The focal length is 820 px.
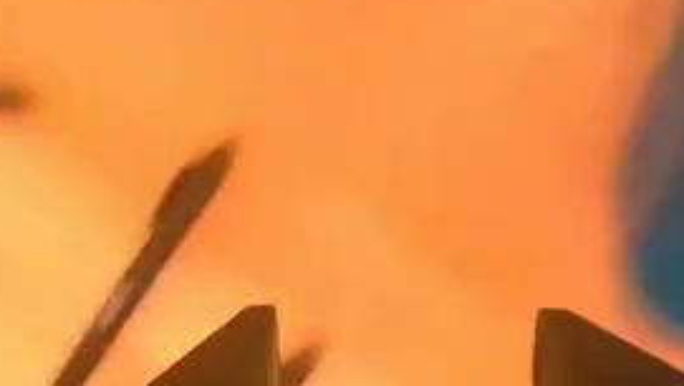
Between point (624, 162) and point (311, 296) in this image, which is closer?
point (624, 162)

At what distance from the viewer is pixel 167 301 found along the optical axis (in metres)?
0.30

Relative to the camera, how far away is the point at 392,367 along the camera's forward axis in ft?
0.97

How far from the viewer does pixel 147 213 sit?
0.955 feet

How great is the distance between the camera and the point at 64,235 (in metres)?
0.30

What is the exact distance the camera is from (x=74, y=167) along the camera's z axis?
0.952 feet

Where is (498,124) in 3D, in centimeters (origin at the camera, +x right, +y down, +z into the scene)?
(5.0, -2.2, 26.4)

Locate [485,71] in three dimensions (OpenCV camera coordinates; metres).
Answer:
(0.045, -0.038, 0.260)

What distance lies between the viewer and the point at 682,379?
0.08 meters

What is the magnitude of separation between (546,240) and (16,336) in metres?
0.20

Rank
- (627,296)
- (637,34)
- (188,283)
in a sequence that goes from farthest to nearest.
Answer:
(188,283) > (627,296) > (637,34)

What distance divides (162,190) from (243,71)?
5.2cm

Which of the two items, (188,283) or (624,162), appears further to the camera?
(188,283)

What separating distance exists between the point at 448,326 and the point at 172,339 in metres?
0.10

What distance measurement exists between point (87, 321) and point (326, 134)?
0.12 metres

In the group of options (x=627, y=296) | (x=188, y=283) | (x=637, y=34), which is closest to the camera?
(x=637, y=34)

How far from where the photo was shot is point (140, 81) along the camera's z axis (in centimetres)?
27.7

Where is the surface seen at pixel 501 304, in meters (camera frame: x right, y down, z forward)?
(0.055, 0.038, 0.282)

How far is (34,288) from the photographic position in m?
0.31

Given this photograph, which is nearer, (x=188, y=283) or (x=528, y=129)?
(x=528, y=129)

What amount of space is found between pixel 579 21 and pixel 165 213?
15.2 cm

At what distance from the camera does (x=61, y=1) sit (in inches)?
10.75

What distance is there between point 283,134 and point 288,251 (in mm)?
42
